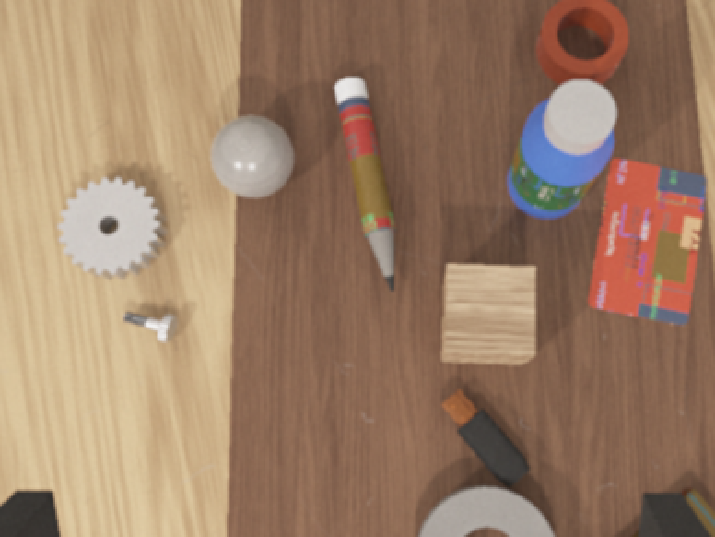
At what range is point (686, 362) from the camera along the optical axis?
398mm

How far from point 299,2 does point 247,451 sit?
25.5cm

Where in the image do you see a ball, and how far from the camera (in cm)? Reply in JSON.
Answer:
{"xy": [251, 155], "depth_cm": 39.5}

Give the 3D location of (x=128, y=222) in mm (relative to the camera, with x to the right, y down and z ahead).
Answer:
(-120, -24, 421)

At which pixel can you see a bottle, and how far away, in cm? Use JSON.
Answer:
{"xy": [562, 150], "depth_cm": 34.3}

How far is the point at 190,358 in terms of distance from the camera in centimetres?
41.8

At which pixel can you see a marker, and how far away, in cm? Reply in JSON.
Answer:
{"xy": [367, 172], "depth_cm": 41.5}

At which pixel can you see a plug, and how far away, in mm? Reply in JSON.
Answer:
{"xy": [487, 440], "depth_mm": 384}

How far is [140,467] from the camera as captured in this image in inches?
16.03

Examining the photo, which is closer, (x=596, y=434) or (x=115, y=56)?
(x=596, y=434)

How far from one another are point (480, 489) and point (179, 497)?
0.153 m

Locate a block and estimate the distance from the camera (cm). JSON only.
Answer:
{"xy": [489, 314], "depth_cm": 36.8}

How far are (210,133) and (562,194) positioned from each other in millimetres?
199

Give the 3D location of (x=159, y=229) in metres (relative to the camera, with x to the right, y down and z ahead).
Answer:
(-0.105, -0.021, 0.424)

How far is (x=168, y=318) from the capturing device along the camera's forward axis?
1.348 feet

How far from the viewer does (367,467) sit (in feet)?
1.306

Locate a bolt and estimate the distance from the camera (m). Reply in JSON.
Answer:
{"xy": [157, 325], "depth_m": 0.413}

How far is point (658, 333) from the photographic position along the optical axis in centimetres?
40.3

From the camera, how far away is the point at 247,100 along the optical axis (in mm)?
447

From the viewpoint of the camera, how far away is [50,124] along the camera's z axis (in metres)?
0.453

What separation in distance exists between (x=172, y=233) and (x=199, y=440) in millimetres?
112
